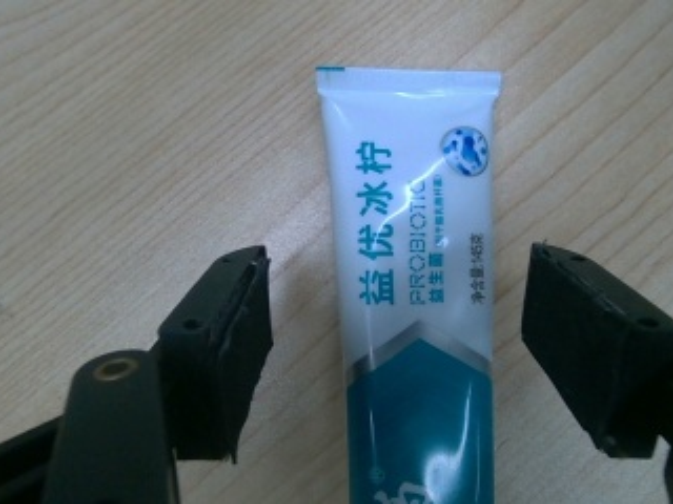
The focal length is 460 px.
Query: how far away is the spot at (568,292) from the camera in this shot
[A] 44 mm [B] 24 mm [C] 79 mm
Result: [C]
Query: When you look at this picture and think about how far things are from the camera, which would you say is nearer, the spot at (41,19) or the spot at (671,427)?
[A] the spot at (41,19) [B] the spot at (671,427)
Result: [B]
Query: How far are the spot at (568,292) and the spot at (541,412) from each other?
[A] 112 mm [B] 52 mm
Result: [B]
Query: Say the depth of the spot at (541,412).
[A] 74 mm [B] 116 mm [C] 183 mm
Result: [B]
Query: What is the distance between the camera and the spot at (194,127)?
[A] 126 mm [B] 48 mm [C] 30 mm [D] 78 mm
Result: [A]
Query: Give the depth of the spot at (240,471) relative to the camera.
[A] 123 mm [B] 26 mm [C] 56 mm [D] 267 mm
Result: [A]
